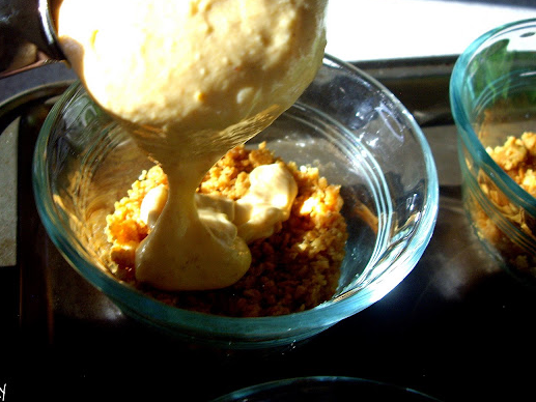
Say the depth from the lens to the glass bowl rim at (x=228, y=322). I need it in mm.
228 millimetres
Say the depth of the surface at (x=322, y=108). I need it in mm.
304 millimetres
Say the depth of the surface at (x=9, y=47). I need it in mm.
218 millimetres
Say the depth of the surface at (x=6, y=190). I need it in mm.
290 millimetres
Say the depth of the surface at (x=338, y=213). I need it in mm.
286 millimetres
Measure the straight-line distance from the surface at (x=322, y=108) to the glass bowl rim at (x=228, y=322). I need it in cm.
10.1 centimetres
